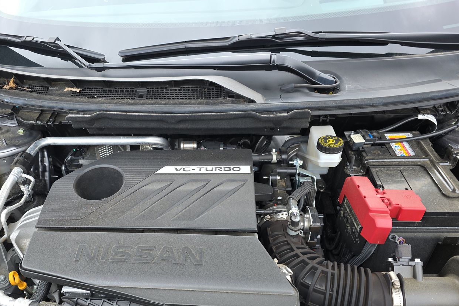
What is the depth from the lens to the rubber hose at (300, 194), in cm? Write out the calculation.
Opposite edges: (289, 197), (311, 181)
Physical span parallel to the image plane: about 5.1 cm
Span in the image = sqrt((311 - 289)^2 + (197 - 181)^2) = 27 px
Focal length: about 390 px
Depth = focal length * physical span / span in the image = 390 * 5.1 / 27 = 73.7 cm
